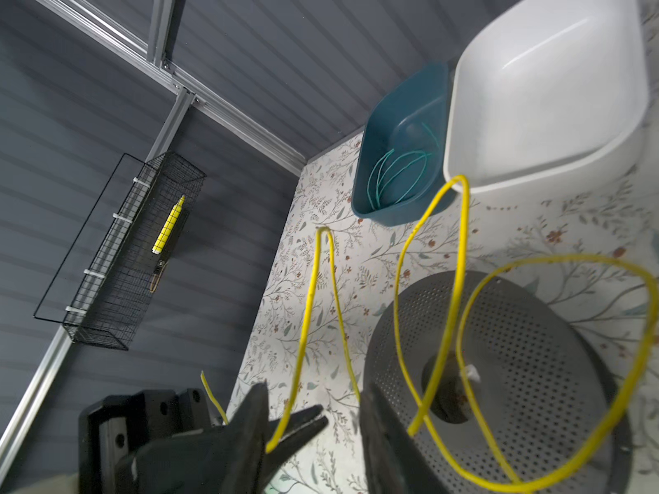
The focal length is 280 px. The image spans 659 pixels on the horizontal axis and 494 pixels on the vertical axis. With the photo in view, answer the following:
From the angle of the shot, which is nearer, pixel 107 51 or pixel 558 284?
pixel 558 284

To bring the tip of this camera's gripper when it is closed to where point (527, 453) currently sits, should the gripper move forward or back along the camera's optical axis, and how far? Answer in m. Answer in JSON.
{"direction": "forward", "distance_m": 0.102}

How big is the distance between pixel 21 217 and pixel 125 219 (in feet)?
0.565

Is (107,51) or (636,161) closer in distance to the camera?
(636,161)

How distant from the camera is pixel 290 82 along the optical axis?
2.130 ft

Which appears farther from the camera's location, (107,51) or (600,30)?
(107,51)

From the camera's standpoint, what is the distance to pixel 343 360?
0.446 metres

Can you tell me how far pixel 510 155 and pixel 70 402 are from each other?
0.878m

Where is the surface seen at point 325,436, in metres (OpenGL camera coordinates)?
(-0.007, -0.265, -0.419)

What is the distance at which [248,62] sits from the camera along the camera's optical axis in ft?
2.048

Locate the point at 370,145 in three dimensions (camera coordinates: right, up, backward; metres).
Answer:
(0.074, 0.178, -0.520)

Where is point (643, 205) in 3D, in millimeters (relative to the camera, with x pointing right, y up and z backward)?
(267, 33, -251)

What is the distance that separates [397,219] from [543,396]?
0.268 metres

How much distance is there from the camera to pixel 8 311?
1.629 ft

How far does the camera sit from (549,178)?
258mm

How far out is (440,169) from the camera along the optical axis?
351mm

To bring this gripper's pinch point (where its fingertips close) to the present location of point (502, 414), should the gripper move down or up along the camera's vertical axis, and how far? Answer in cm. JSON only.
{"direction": "down", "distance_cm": 6.8}

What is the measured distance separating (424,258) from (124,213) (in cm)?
64.0

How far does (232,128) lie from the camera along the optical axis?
0.788m

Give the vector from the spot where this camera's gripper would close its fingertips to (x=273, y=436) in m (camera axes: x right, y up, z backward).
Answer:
(-0.019, -0.031, -0.030)

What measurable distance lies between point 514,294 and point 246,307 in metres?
0.684

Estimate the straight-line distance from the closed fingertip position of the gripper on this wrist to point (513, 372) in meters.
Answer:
0.195

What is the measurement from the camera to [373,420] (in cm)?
7.7

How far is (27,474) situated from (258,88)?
2.933 feet

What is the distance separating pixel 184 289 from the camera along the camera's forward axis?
2.264 feet

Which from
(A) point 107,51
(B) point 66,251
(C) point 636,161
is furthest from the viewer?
(A) point 107,51

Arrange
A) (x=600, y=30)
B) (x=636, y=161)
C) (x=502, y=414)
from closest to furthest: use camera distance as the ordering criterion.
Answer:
1. (x=502, y=414)
2. (x=636, y=161)
3. (x=600, y=30)
